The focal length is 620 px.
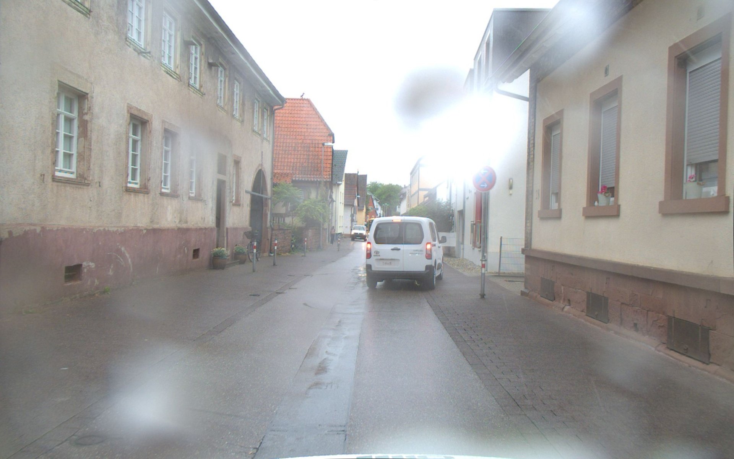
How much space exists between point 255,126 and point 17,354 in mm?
19917

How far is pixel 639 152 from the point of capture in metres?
8.96

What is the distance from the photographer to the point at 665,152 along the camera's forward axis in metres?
8.17

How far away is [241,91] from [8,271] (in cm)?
1527

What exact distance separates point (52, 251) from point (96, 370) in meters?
4.58

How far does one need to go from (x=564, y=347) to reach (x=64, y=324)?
679cm

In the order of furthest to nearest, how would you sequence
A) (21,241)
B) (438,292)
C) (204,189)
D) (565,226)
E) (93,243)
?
(204,189) → (438,292) → (565,226) → (93,243) → (21,241)

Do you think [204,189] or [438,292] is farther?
[204,189]

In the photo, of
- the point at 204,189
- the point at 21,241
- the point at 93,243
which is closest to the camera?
the point at 21,241

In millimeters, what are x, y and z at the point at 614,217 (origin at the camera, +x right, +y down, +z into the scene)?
(3810, -128, 9761)

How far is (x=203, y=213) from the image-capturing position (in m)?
18.3

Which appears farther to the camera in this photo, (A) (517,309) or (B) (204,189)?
(B) (204,189)

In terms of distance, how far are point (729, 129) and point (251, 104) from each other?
66.3 ft

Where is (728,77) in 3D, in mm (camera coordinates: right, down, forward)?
(3899, -1556, 6779)

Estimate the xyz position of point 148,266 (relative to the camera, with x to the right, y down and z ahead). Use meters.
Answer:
(-5.13, 0.89, 14.10)

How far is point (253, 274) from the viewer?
59.7 feet

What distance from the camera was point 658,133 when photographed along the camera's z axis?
8381 mm

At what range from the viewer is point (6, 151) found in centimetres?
883

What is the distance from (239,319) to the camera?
31.9ft

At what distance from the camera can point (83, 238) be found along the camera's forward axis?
1094 centimetres

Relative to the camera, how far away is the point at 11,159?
351 inches

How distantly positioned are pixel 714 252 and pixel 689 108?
1.91 m

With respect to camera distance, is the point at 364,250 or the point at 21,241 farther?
the point at 364,250
